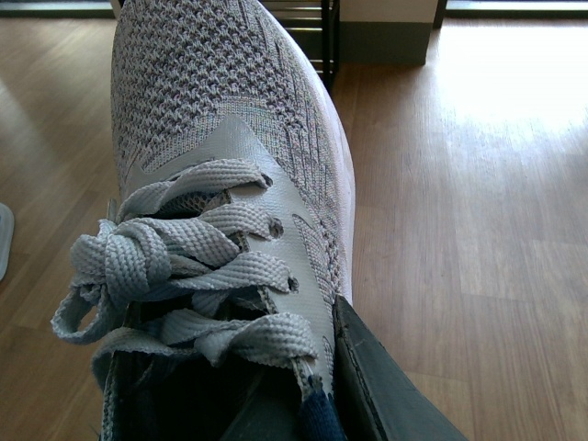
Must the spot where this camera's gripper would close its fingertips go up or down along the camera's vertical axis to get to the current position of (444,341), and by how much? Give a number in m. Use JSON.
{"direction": "down", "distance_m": 0.153}

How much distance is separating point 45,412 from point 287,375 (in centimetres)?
65.6

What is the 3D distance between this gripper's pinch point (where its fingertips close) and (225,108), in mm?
64

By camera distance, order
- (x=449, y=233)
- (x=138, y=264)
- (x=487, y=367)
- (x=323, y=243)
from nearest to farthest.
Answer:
1. (x=138, y=264)
2. (x=323, y=243)
3. (x=487, y=367)
4. (x=449, y=233)

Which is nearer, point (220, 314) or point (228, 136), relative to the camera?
point (220, 314)

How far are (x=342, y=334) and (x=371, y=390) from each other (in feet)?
0.04

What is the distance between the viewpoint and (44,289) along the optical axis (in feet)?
2.23

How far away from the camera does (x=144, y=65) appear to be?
123 mm

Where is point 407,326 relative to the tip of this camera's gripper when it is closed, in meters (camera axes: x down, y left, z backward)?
(0.135, -0.167, -0.462)

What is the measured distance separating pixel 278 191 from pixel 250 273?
0.088 ft

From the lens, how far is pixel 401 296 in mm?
595

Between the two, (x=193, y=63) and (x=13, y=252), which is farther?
(x=13, y=252)

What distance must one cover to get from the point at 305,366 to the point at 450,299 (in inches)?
22.96

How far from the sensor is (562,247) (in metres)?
0.63

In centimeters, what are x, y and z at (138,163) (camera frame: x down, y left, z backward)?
(-1.9, 4.9, -11.5)

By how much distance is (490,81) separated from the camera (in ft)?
3.04

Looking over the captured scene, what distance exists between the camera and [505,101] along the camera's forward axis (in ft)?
2.89

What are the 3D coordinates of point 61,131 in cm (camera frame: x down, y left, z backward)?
(-24.7, 61.8, -96.2)

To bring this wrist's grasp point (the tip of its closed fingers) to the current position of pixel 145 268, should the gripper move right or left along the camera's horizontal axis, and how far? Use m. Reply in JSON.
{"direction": "left", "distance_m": 0.036}

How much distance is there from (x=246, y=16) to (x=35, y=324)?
0.72 metres

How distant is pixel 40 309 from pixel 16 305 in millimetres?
53

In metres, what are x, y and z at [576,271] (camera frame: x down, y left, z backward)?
(0.077, -0.465, -0.597)

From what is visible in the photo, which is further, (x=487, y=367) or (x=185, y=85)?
(x=487, y=367)

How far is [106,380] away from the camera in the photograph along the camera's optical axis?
81mm

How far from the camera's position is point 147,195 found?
8.7 cm

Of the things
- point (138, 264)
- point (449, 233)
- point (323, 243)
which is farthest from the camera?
point (449, 233)

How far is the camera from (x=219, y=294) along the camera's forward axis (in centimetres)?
7.1
